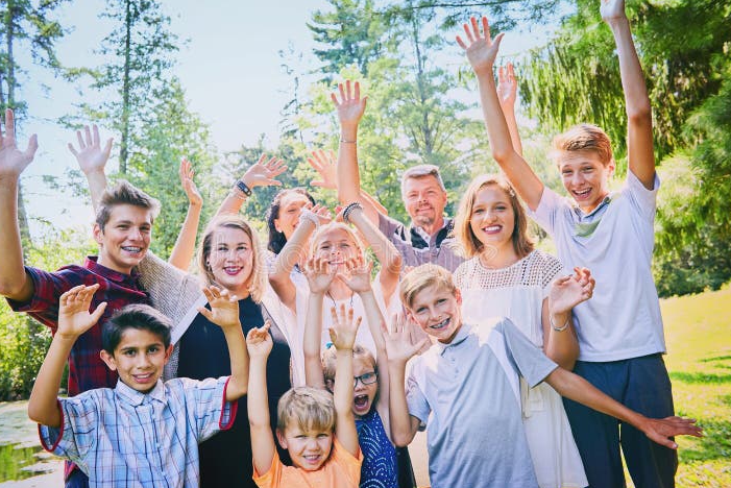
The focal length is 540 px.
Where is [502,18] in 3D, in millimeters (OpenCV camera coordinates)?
(998, -1652, 3939)

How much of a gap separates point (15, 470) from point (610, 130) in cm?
712

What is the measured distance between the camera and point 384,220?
3.47 m

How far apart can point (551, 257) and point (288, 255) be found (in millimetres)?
1263

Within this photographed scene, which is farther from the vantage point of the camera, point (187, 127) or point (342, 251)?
point (187, 127)

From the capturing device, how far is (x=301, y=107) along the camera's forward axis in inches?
458

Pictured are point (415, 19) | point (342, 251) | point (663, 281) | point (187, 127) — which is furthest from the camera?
point (663, 281)

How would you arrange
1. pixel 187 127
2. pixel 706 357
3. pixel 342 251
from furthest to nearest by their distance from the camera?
1. pixel 187 127
2. pixel 706 357
3. pixel 342 251

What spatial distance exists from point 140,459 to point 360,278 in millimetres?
1149

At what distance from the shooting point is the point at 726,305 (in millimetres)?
12012

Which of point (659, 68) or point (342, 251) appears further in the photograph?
point (659, 68)

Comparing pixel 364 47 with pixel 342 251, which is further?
pixel 364 47

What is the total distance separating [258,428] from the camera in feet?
6.77

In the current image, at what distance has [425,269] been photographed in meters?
2.36

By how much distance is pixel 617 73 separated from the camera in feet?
14.2

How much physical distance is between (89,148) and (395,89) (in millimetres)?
11251

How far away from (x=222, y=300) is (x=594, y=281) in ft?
4.97

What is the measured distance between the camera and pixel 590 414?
2284 mm

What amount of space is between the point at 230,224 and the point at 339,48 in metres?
15.1

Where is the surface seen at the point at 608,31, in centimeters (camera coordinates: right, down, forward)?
(168, -147, 374)

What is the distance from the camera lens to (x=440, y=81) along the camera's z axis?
1452cm

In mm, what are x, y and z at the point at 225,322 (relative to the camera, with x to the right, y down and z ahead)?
(-555, 312, 2116)

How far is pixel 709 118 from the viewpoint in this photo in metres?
3.38
